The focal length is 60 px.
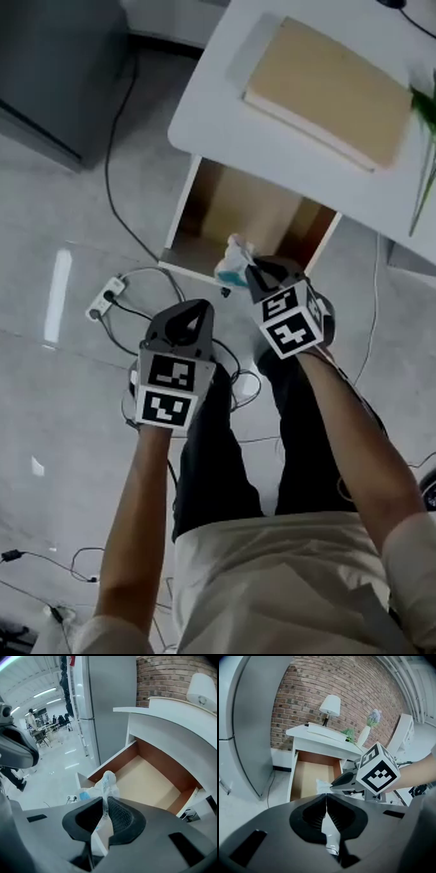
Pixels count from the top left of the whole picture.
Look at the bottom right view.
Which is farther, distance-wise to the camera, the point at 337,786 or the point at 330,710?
the point at 330,710

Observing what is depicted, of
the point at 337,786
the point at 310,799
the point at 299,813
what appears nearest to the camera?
the point at 299,813

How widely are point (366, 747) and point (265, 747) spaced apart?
5.212 ft

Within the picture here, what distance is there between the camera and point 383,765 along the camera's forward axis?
8.9 cm

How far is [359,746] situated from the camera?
1.981 ft

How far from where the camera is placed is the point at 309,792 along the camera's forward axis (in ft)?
1.185

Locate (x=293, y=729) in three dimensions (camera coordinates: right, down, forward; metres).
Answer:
(-0.161, -0.169, 0.258)

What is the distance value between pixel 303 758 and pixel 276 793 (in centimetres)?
65.0

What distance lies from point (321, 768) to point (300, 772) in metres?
0.154

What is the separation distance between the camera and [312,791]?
370 millimetres

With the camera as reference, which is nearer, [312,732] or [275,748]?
[312,732]

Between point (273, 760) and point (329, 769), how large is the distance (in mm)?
866

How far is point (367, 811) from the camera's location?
52 millimetres

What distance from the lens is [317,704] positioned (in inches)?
22.43

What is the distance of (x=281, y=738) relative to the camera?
2.230 feet

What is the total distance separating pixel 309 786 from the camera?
378mm

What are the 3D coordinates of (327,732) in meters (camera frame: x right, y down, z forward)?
(0.000, -0.165, 0.314)
